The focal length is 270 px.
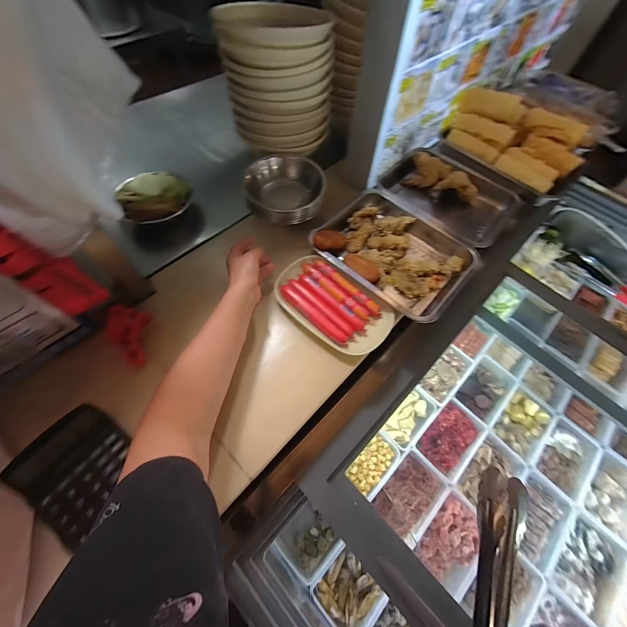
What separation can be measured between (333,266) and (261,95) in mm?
405

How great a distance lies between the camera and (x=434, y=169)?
692 millimetres

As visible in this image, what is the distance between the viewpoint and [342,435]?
0.525 meters

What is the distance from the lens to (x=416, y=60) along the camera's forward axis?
1.661 feet

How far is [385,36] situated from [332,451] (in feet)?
2.385

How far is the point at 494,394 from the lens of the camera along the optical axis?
0.812 m

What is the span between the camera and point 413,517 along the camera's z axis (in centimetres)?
66.6

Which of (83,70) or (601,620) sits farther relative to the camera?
(601,620)

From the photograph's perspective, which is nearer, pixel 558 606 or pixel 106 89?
pixel 106 89

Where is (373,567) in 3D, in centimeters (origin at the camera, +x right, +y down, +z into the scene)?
(9.5, 40.0, 43.1)

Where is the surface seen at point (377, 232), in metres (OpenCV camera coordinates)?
(0.136, -0.174, 0.586)

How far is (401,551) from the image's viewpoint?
17.76 inches

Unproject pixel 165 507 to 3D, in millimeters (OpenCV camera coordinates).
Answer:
(-104, 137, 193)

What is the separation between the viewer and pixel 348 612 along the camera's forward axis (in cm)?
57.1

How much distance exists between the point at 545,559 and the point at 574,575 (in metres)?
0.071

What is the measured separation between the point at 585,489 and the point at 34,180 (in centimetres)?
118.1

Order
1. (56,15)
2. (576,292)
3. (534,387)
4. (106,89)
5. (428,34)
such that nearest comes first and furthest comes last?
(56,15), (106,89), (428,34), (534,387), (576,292)

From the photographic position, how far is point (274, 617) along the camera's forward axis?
420 mm

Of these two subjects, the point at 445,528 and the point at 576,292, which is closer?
the point at 445,528

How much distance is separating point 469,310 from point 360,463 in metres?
0.468

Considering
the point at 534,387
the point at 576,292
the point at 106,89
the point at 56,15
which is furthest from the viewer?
the point at 576,292

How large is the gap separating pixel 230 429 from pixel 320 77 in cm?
69.7

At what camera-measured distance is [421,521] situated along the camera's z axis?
643mm
